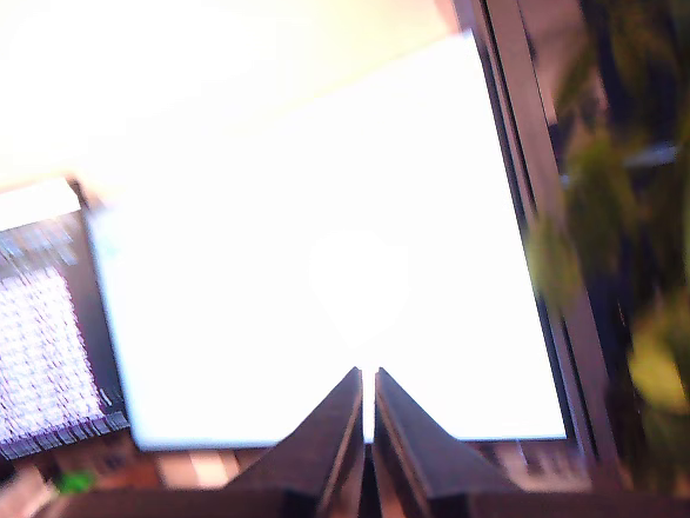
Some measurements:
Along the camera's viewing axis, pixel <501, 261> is 0.438m out.
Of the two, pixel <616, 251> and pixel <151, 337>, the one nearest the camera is pixel <616, 251>.
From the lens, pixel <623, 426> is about 0.486m away.
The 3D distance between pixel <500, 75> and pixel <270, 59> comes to 0.309m.
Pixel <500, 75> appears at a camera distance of 0.478m.
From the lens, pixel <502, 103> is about 0.453m away.
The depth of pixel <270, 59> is 0.668m.
